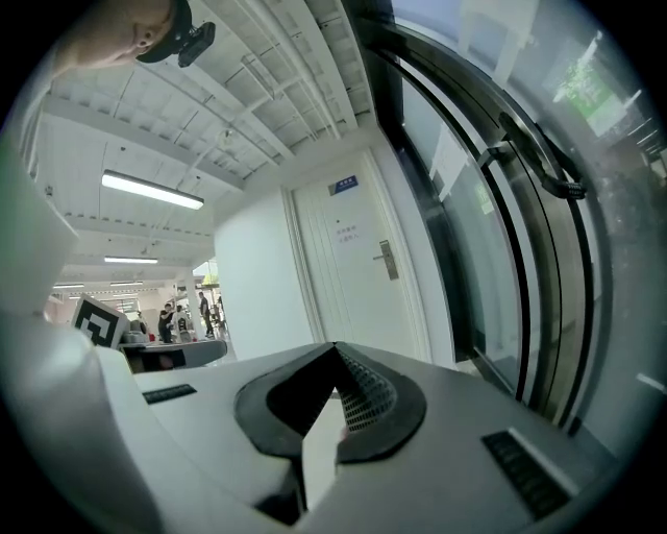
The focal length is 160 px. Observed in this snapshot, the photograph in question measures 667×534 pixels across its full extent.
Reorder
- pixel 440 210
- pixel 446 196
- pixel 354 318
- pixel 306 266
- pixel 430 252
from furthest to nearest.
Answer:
pixel 306 266 → pixel 354 318 → pixel 430 252 → pixel 440 210 → pixel 446 196

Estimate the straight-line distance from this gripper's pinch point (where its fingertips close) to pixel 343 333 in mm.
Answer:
1390

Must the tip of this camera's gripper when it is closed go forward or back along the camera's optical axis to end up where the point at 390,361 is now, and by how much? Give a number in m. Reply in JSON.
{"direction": "back", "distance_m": 0.028}

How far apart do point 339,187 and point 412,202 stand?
2.268ft

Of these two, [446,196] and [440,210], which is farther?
[440,210]

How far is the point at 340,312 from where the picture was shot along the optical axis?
4.569 ft

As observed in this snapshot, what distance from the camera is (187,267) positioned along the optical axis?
287.9 centimetres

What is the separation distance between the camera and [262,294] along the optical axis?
5.460 ft

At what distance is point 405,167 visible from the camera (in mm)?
1138

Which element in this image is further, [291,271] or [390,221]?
[291,271]

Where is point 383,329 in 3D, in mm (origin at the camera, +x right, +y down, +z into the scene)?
(416, 531, 1251)

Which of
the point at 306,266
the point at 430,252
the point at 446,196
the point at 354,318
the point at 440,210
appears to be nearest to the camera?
the point at 446,196

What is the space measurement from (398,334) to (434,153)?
1348 mm

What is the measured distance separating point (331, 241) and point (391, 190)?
69.4 centimetres

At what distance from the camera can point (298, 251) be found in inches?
59.98

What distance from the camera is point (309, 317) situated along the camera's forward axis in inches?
57.03

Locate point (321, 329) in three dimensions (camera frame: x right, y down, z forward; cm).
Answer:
(-11.8, 59.8, 144.0)

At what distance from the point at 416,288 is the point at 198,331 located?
14.427 ft

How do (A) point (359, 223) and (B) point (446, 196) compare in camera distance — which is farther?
(A) point (359, 223)

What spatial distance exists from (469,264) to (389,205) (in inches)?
29.56

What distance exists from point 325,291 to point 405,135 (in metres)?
1.558

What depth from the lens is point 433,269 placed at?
110.5 cm

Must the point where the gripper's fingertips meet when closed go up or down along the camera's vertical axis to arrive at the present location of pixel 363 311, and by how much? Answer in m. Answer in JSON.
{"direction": "down", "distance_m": 0.335}

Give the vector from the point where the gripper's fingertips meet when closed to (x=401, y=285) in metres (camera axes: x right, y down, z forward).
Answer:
(0.553, 0.099, 1.099)

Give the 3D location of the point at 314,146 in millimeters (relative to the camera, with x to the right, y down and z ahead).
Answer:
(-222, -1353, 1521)

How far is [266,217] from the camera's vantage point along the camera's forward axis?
1.690 metres

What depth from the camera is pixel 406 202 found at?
1185mm
